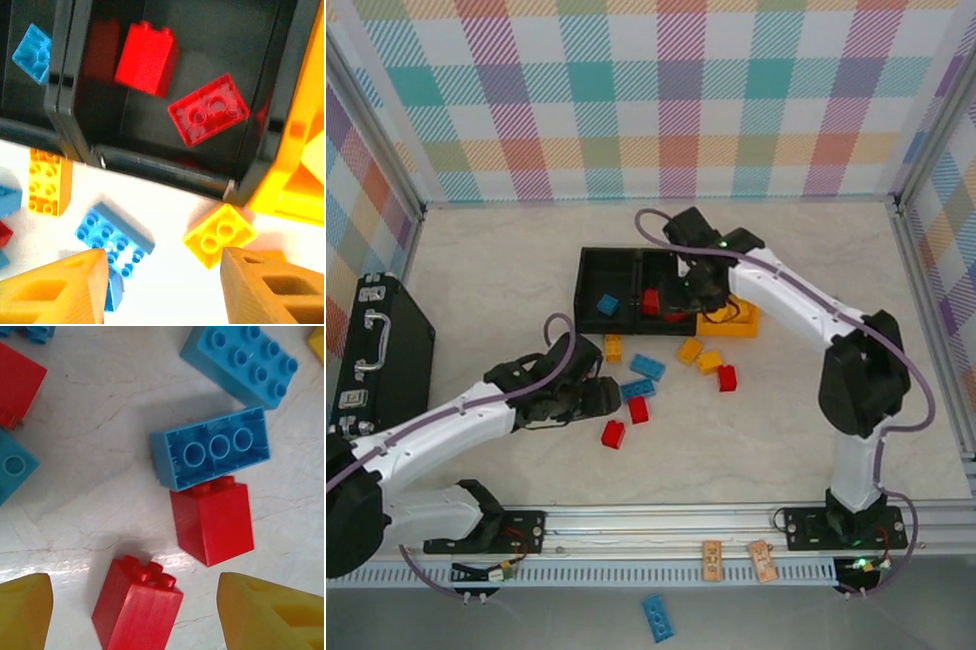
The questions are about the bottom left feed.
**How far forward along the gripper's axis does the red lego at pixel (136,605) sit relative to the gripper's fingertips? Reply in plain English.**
Counting only the direction the gripper points, the red lego at pixel (136,605) is ahead of the jaw tips by 3.1 cm.

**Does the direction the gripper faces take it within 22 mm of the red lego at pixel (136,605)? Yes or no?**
No

